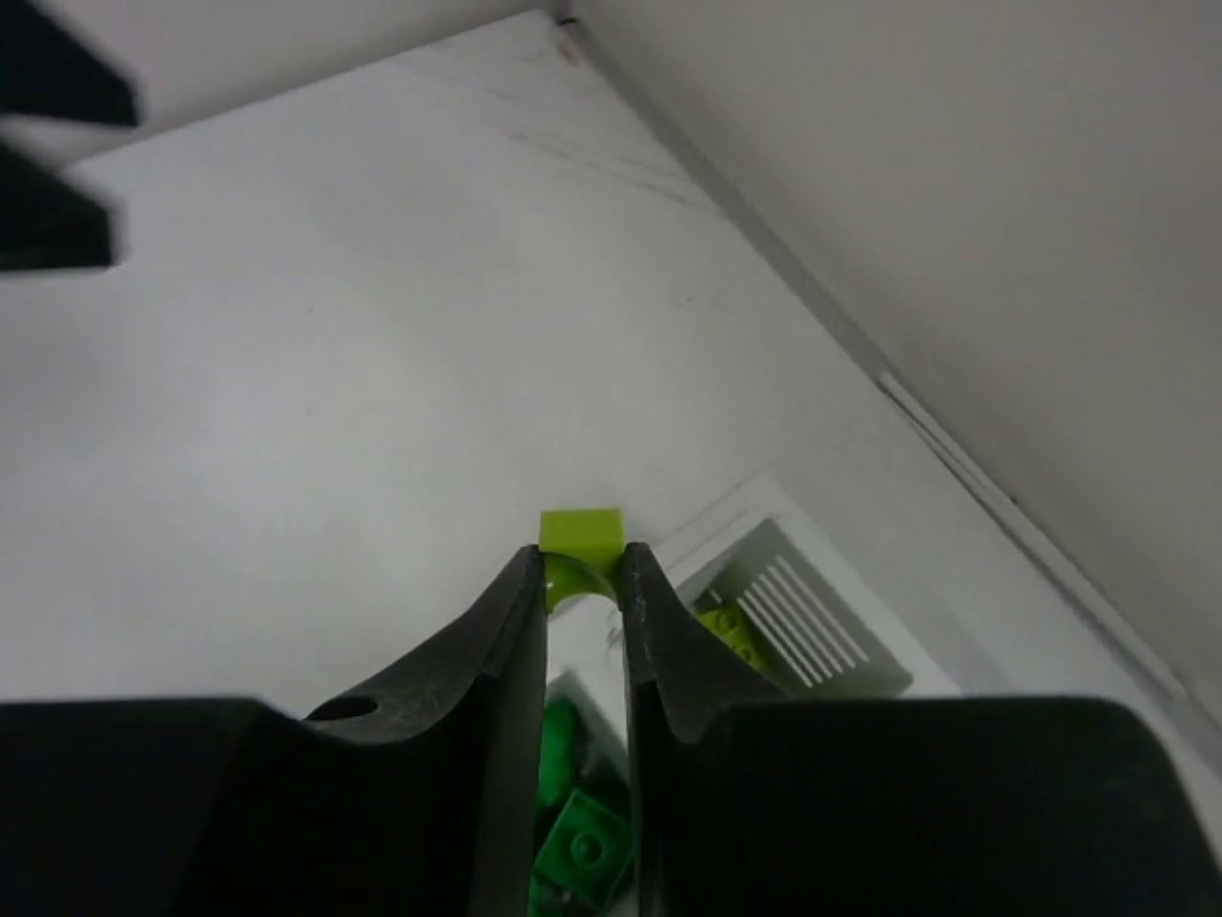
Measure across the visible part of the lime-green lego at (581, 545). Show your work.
Real size ≈ 1.6 cm
Edge pixels: (580, 511), (583, 593)
Apparent size = √((583 - 580)² + (593 - 511)²) = 82 px
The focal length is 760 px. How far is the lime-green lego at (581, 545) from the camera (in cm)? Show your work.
Distance = focal length · real size / apparent size = 760 · 1.6 / 82 = 14.8 cm
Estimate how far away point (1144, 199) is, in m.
0.304
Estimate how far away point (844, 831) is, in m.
0.031
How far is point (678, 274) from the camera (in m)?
0.484
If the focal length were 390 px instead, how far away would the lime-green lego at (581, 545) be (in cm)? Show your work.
Distance = focal length · real size / apparent size = 390 · 1.6 / 82 = 7.6 cm
